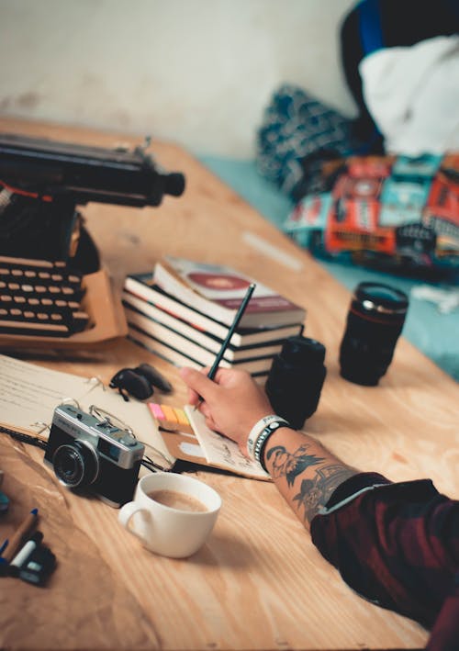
What's the length of the vector from the vintage film camera near (94, 454) to the white coffee cup near (171, 519) (centimeters)?
10.8 cm.

Check whether the distance from the camera to the white coffee cup near (171, 519) is below 180 cm.
Yes.

distance camera point (298, 414)
(Unit: centimeters)
118.3 cm.

